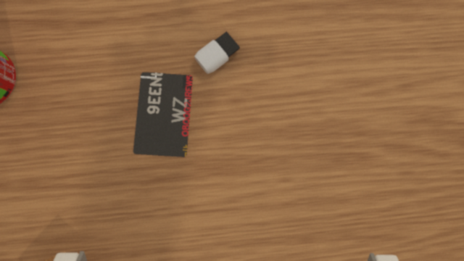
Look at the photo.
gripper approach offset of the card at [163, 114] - 223mm
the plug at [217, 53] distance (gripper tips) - 257mm
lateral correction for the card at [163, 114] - left 68mm
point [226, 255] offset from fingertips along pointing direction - 134mm
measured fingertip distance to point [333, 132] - 257mm
